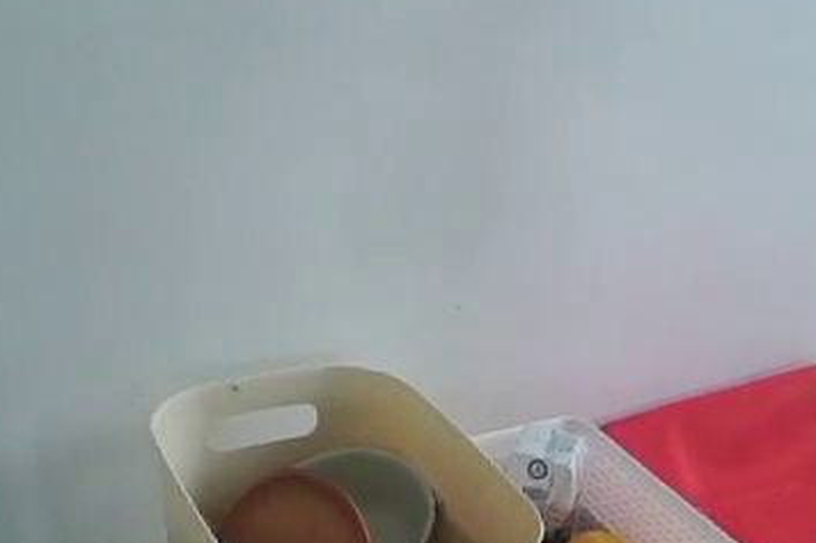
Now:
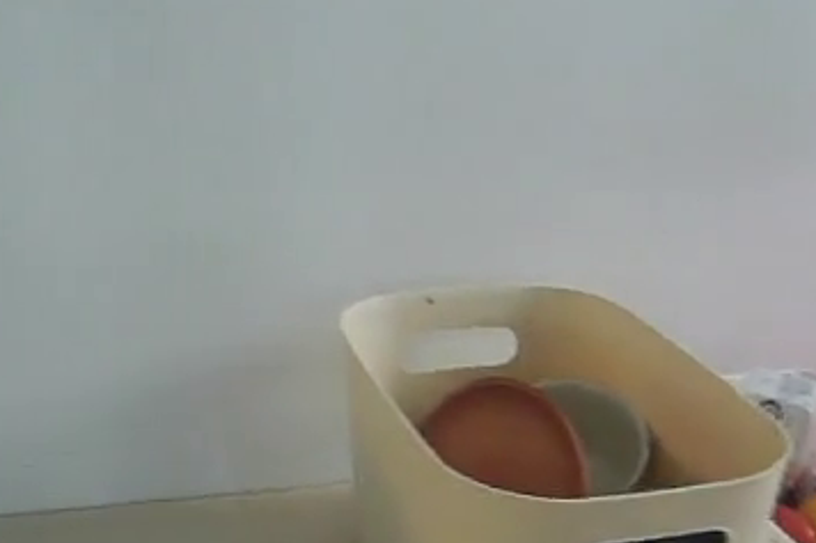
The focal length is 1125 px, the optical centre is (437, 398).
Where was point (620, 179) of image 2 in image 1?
[400, 263]
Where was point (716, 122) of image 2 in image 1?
[481, 209]
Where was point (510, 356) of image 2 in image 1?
[311, 428]
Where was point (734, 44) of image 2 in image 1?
[492, 144]
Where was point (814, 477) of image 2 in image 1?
[582, 509]
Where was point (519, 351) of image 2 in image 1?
[319, 424]
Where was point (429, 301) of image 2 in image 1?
[233, 388]
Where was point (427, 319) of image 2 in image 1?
[232, 404]
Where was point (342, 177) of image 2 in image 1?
[144, 283]
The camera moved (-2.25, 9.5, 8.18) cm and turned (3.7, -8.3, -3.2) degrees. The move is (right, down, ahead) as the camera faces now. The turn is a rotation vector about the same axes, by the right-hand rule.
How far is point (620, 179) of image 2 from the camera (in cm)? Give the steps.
Same point in image 1: (400, 263)
Lens distortion: small
Corrected for the turn = (400, 263) rotated by (-3.7, 8.3, 3.2) degrees = (569, 338)
Disparity in y = 338 - 179 = 159 px
Pixels from centre = 338 - 398 = -60 px
Depth = (focal length * move down - pixels from centre * move ahead) / disparity = (1125 * 9.5 - (-60) * 8.18) / 159 = (10687.5 - (-490.8)) / 159 = 11178.3 / 159 = 70.3 cm
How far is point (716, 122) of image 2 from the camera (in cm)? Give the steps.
Same point in image 1: (481, 209)
Lens distortion: small
Corrected for the turn = (481, 209) rotated by (-3.7, 8.3, 3.2) degrees = (654, 288)
Disparity in y = 288 - 122 = 166 px
Pixels from centre = 288 - 398 = -110 px
Depth = (focal length * move down - pixels from centre * move ahead) / disparity = (1125 * 9.5 - (-110) * 8.18) / 166 = (10687.5 - (-899.8)) / 166 = 11587.3 / 166 = 69.8 cm
